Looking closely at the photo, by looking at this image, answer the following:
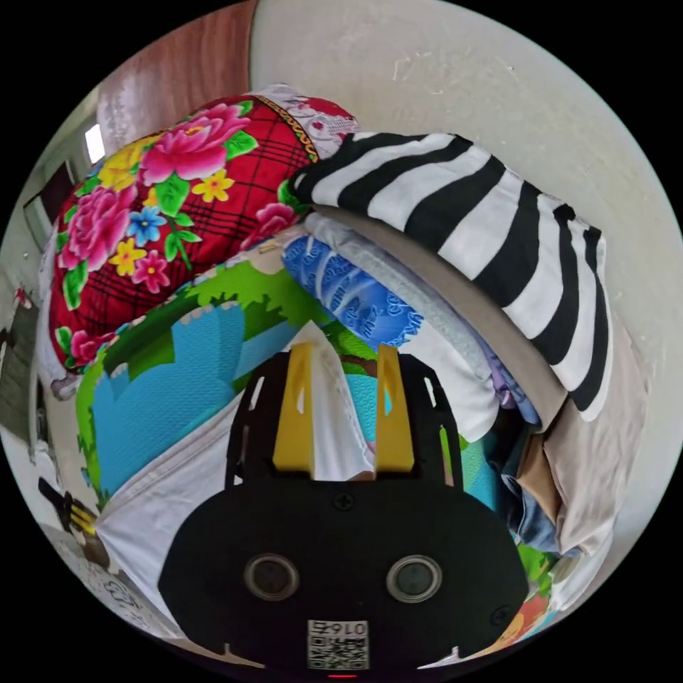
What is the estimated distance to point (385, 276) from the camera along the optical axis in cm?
28.1

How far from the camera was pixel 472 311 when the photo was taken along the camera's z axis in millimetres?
197

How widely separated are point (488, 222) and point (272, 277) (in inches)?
16.48

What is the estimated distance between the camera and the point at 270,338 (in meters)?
0.360

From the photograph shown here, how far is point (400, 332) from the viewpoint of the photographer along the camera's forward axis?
27.9 cm

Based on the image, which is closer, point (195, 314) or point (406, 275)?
point (406, 275)

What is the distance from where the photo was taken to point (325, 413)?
30.3cm

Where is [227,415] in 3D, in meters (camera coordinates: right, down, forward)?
(-0.194, 0.111, 0.290)

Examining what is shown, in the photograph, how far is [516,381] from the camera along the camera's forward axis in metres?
0.188

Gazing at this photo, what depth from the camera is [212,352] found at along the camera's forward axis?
33.7cm

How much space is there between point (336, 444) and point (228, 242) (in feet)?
1.597

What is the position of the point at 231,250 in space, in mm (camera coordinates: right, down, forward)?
(-275, -242, 411)

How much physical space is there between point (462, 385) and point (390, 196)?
263mm

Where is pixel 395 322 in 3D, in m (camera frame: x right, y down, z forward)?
(0.075, -0.038, 0.282)

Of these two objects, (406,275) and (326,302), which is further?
(326,302)

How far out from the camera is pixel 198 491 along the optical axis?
0.228 m

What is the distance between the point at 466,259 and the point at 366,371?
0.237 metres

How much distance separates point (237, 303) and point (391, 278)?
318 millimetres

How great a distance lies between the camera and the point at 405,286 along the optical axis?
27.0 cm

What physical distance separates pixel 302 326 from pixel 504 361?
32.9 centimetres

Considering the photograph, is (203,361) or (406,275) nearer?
(406,275)
